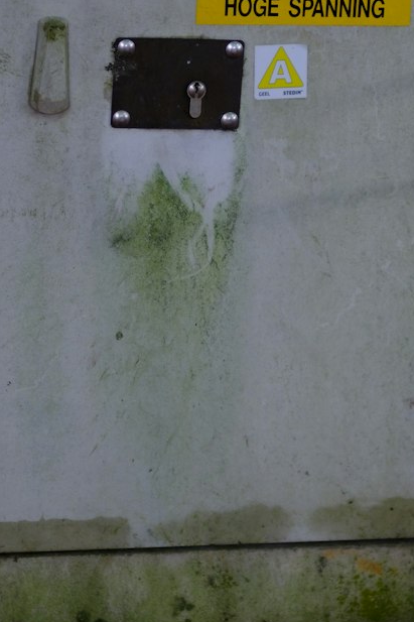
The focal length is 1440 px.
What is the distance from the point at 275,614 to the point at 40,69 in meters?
1.26

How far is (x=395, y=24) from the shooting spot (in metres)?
2.72

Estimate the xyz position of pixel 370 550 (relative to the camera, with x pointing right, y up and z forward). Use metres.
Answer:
(0.35, -0.51, 3.08)

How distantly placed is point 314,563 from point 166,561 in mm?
316

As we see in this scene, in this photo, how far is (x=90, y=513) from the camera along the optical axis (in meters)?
2.92

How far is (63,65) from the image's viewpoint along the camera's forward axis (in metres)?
2.64

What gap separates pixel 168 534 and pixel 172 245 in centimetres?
61

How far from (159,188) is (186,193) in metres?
0.05

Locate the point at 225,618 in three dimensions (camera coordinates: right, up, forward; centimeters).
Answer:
(4, -64, 307)

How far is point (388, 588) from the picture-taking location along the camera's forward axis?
10.2ft

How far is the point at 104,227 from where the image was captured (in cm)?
275

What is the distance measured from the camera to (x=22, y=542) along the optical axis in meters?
2.92

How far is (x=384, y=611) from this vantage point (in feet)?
10.3

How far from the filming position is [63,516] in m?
2.91

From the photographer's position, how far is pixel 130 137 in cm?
271

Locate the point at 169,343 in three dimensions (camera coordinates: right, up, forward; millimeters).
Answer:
(-72, -62, 2842)

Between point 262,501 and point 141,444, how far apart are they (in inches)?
11.2
